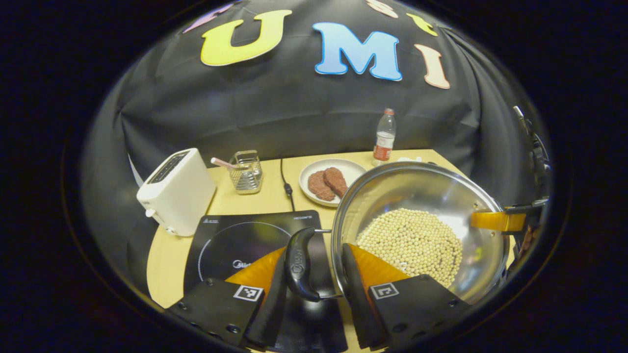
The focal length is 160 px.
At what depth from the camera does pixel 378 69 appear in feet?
1.336

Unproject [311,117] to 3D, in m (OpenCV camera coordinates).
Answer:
(-0.006, -0.251, 0.524)

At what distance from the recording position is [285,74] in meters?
0.398

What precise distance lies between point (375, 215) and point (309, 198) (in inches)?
9.56

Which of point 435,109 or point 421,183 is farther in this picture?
point 435,109

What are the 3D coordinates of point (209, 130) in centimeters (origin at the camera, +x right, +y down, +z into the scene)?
(-39.0, -20.9, 46.5)

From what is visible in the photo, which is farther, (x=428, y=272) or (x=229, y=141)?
(x=229, y=141)

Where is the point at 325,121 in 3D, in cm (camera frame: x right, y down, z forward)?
(4.2, -24.3, 54.1)

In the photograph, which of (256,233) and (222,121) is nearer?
(256,233)

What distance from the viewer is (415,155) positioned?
2.078 ft

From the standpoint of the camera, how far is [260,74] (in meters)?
0.379

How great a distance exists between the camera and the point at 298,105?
0.482 meters

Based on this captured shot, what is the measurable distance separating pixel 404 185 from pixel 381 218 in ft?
0.238

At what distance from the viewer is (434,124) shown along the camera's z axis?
22.68 inches

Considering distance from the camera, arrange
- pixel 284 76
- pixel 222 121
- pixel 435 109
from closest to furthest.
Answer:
pixel 284 76 → pixel 222 121 → pixel 435 109

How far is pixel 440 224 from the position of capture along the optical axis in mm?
195

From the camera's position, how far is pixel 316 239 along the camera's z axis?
269mm

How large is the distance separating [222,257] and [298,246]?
0.701 ft

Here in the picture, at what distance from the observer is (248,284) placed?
0.237 ft

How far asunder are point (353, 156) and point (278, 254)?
0.572m

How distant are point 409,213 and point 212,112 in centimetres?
64.9

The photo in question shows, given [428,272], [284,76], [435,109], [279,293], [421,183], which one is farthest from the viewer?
[435,109]

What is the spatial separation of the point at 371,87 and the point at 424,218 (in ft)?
1.737
